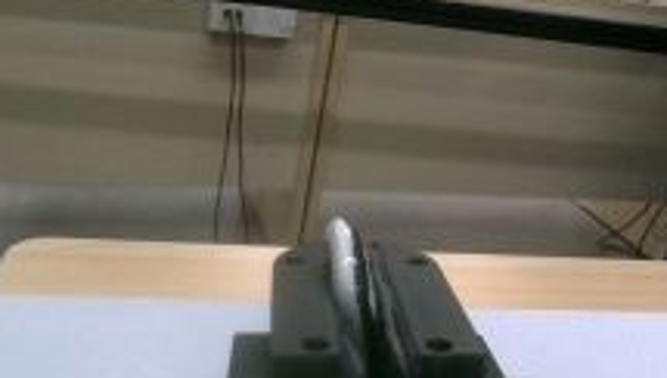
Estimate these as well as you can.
**The thin white spoon handle at (339, 261) or the spot at pixel (13, 165): which one is farther away from the camera? Answer in a sentence.**
Between the thin white spoon handle at (339, 261) and the spot at pixel (13, 165), the more distant from the lens is the spot at pixel (13, 165).

**How far back from the lens is the spot at pixel (547, 23)? Answer in centimetres. Answer in a sentence.**
From the lens, the spot at pixel (547, 23) is about 106 cm away.

**I'd like to know which is nearer the camera: the spot at pixel (476, 171) or the spot at pixel (26, 100). Answer in a sentence.**
In this photo, of the spot at pixel (476, 171) and the spot at pixel (26, 100), the one closer to the camera is the spot at pixel (26, 100).

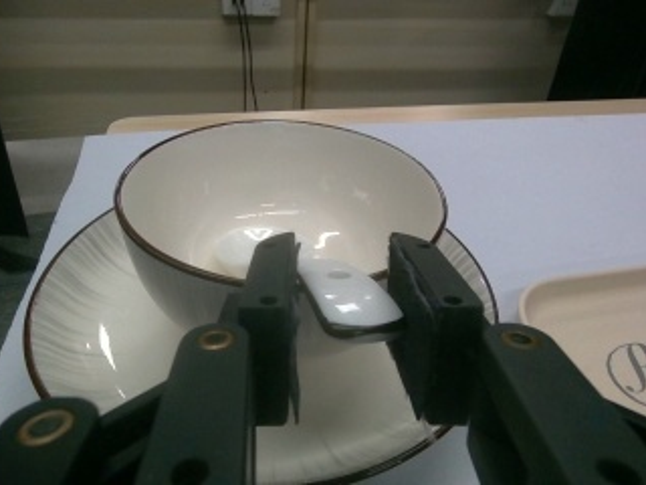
**The beige tray at (630, 304) or the spot at pixel (166, 168): which one is farther away from the camera? Answer in a sentence.**
Between the beige tray at (630, 304) and the spot at pixel (166, 168), the more distant from the lens is the beige tray at (630, 304).

**How far back from the lens is the spot at pixel (435, 108)? Answer in centimetres. Answer in a sentence.**
From the lens, the spot at pixel (435, 108) is about 51 cm away.

**I'd like to know which is nearer the camera: the cream bowl at (277, 203) or the pale blue table at (582, 192). Answer in a sentence.**
In this photo, of the cream bowl at (277, 203) and the pale blue table at (582, 192), the one closer to the camera is the cream bowl.

